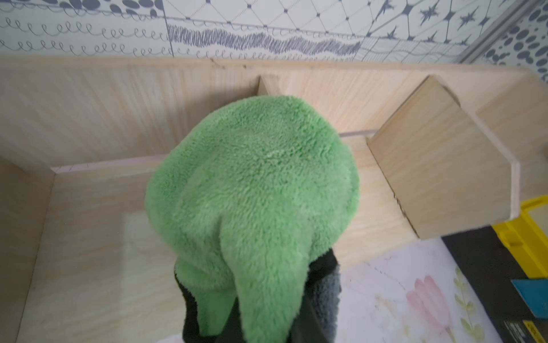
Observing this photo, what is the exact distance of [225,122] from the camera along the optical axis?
0.313 ft

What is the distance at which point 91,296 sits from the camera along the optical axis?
146 mm

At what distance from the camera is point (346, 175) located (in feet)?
0.269

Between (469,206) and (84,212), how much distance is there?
0.352 metres

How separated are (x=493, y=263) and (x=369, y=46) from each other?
0.548 meters

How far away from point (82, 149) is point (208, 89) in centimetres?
11.3

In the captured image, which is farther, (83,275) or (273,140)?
(83,275)

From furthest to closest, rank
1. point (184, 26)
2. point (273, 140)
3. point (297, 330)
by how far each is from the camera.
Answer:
point (184, 26) → point (273, 140) → point (297, 330)

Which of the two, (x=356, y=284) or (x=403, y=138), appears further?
(x=356, y=284)

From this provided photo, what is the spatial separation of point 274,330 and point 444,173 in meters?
0.228

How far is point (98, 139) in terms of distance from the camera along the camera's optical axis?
0.495ft

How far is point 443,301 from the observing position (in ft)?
1.485

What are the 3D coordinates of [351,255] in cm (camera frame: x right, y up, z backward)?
(8.5, -8.7, -20.3)

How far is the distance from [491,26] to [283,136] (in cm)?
80.5

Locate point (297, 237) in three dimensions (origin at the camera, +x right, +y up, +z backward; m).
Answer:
(0.009, -0.023, -0.066)

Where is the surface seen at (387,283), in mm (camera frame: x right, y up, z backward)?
(271, -253, -446)

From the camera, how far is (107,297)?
148 mm

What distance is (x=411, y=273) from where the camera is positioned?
18.48 inches

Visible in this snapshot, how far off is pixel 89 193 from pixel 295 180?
20.8 cm

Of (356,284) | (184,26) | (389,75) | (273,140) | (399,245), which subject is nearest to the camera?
(273,140)

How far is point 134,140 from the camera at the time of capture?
163 millimetres

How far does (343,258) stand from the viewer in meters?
0.201

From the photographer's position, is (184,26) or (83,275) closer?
(83,275)
